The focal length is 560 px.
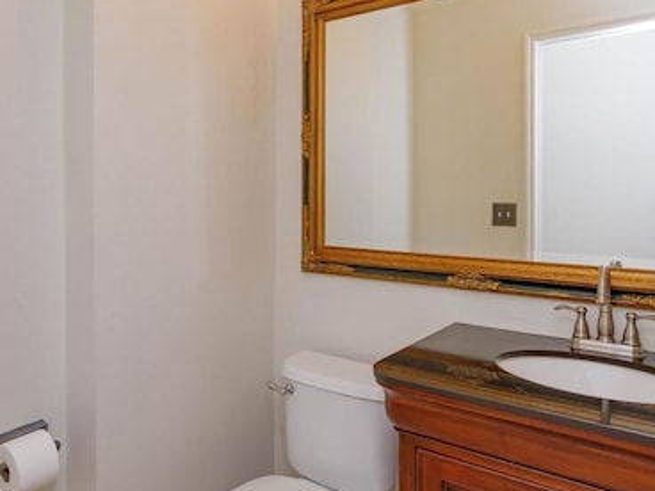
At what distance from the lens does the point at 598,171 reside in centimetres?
152

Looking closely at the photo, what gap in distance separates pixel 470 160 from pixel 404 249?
0.34 m

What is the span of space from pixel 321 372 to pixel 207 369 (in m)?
0.38

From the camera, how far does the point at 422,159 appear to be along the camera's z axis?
180cm

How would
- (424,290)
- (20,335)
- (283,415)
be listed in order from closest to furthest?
1. (20,335)
2. (424,290)
3. (283,415)

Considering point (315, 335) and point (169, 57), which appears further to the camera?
point (315, 335)

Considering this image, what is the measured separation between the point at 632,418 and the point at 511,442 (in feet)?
0.72

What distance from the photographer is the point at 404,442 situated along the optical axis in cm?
132

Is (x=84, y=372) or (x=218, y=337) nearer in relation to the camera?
(x=84, y=372)

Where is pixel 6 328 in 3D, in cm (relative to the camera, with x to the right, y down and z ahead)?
(-82, 21, 136)

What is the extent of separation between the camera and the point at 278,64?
79.2 inches

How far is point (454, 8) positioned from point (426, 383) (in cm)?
111

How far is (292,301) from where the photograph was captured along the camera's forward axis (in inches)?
80.5

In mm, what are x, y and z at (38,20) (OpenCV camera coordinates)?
(-758, -590, 1363)

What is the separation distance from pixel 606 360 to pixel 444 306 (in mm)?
455

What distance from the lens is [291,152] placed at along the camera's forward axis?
6.60 ft

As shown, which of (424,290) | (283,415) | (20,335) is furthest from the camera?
(283,415)

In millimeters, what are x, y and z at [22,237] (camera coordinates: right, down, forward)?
(-793, -21, 1376)

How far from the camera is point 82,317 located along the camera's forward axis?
1.44 metres

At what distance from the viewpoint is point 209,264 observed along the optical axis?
1.78 m

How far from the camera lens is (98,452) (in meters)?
1.44

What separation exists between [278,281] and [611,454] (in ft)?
4.06

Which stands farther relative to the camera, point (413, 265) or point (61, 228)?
point (413, 265)
